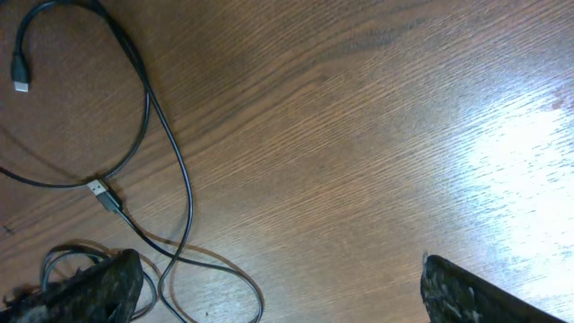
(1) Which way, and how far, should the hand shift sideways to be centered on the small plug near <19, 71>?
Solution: left: 19.7cm
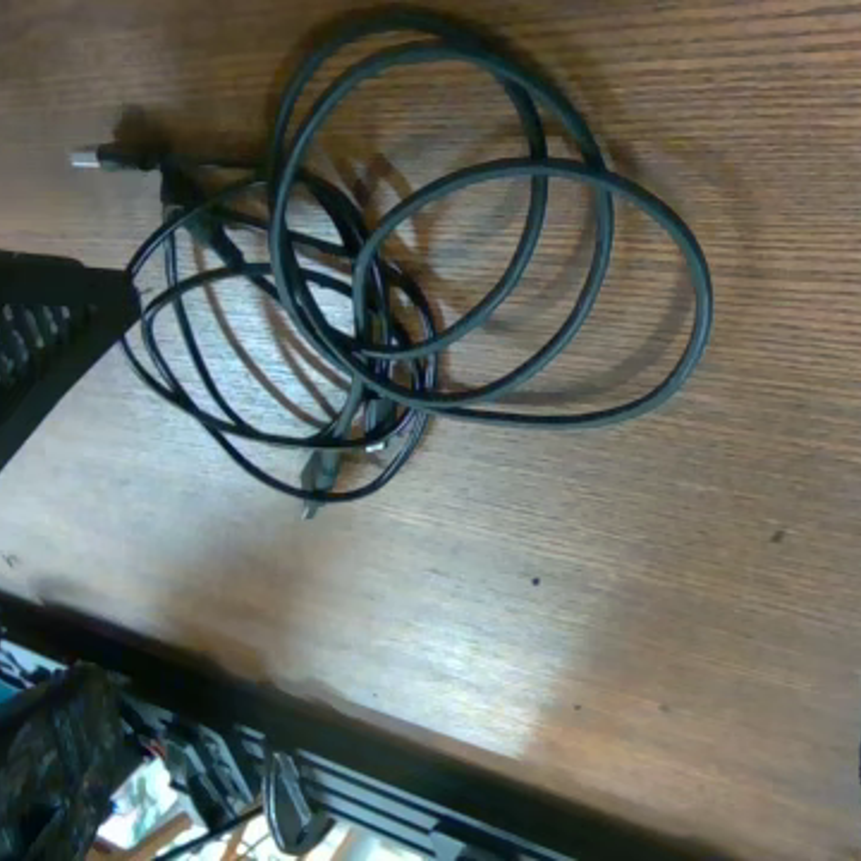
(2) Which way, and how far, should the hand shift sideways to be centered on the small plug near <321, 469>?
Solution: left: 6.6cm
